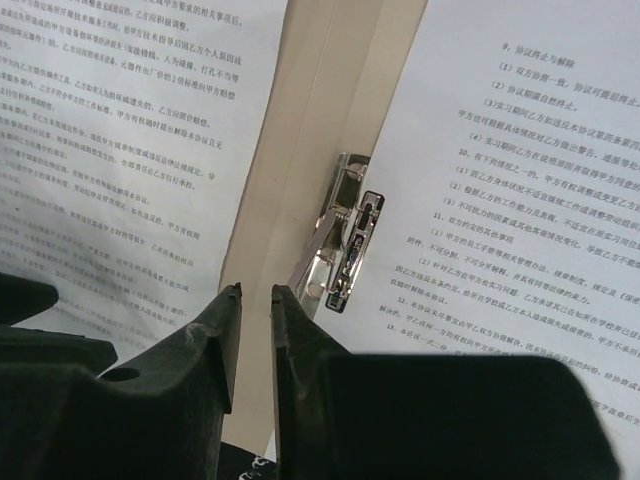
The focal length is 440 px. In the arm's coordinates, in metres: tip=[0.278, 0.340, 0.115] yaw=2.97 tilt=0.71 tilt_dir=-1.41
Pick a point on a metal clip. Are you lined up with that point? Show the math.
Metal clip: at (346, 240)
Going straight down, the gripper lands at: (305, 242)
Gap right in the picture ≈ 0.022 m
Gap up in the picture ≈ 0.002 m
Picture right, in the arm's axes = (cos(yaw), sin(yaw)) = (cos(2.97), sin(2.97)) = (-0.985, 0.171)
Picture up, in the arm's axes = (-sin(yaw), cos(yaw)) = (-0.171, -0.985)
Move = gap right * picture right + gap up * picture up = 0.022 * (-0.985, 0.171) + 0.002 * (-0.171, -0.985) = (-0.022, 0.002) m
Goal = tip + move = (0.278, 0.340) + (-0.022, 0.002) = (0.256, 0.342) m
Distance to move = sqrt((-0.022)^2 + 0.002^2) = 0.022 m
Lined up (within 0.02 m)? 0.022 >= 0.02, so no
